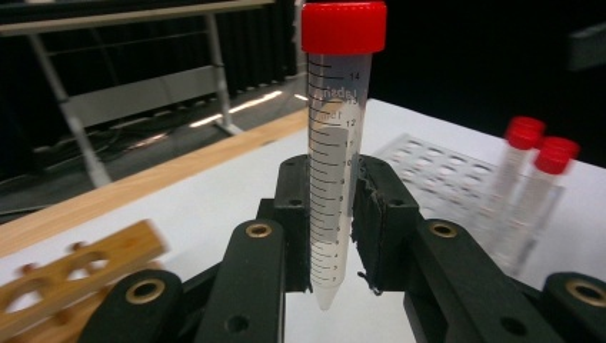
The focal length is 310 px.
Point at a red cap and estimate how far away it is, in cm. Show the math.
Position in the image: (342, 25)
Endpoints: (302, 27), (385, 27)
Span in the image = 385 − 302 = 83 px
Actual span ≈ 1.8 cm
Depth = focal length × actual span ÷ span in the image = 310 × 1.8 ÷ 83 = 6.7 cm
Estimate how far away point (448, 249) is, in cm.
6.3
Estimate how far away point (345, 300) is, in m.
0.26
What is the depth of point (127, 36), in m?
1.69
